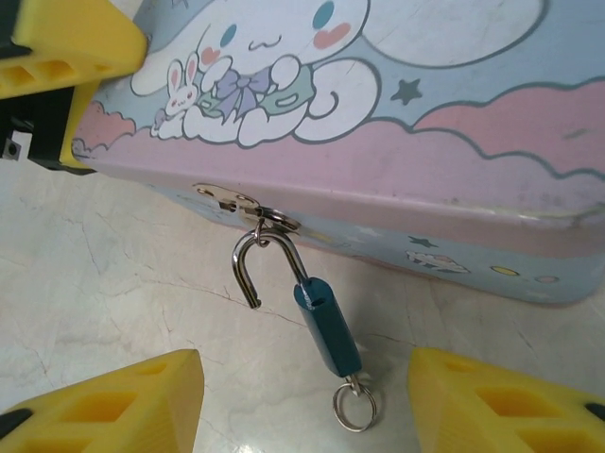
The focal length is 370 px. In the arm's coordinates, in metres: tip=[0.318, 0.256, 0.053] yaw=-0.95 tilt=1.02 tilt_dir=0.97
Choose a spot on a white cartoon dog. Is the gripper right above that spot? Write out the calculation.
White cartoon dog: at (274, 99)
Where the gripper would land: (342, 374)
Gap right in the image ≈ 0.010 m (as if seen from straight overhead; perspective puts the point's pixel left of the landing spot)
Gap up in the image ≈ 0.058 m
Image right, in the arm's axes = (cos(yaw), sin(yaw)) = (cos(-0.95), sin(-0.95)) = (0.582, -0.813)
Image up, in the arm's axes = (-sin(yaw), cos(yaw)) = (0.813, 0.582)
Move = gap right * image right + gap up * image up = 0.010 * (0.582, -0.813) + 0.058 * (0.813, 0.582) = (0.053, 0.026) m
Target = tip + move = (0.318, 0.256) + (0.053, 0.026) = (0.371, 0.282) m
Distance to move = sqrt(0.053^2 + 0.026^2) = 0.059 m
Lined up (within 0.02 m)? 0.059 >= 0.02, so no
